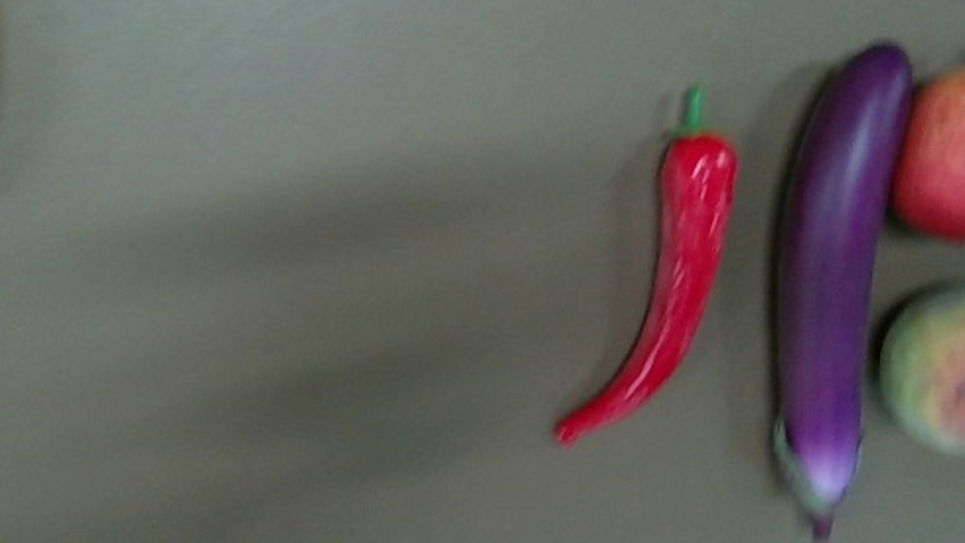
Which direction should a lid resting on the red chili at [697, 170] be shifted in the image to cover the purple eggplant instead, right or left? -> Right
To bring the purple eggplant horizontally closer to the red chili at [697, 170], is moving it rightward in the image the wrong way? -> Yes
